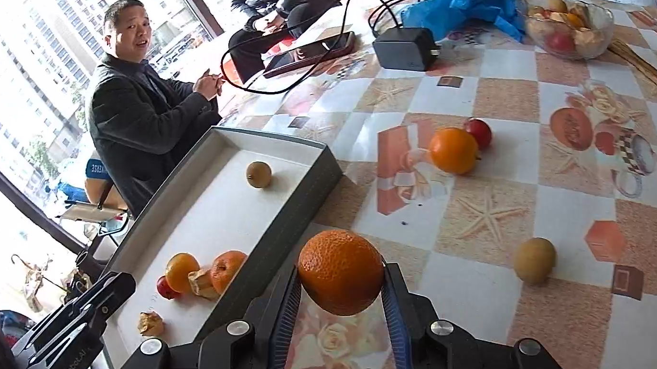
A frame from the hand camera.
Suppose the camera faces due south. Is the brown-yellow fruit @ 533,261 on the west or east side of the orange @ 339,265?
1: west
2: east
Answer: 1: west
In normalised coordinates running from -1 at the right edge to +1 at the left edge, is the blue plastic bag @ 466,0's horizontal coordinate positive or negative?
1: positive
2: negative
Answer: 2: negative
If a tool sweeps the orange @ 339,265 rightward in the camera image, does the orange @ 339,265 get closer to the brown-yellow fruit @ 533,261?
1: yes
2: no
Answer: 1: yes
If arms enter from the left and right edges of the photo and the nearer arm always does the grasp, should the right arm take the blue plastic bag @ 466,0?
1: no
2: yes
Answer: 2: yes
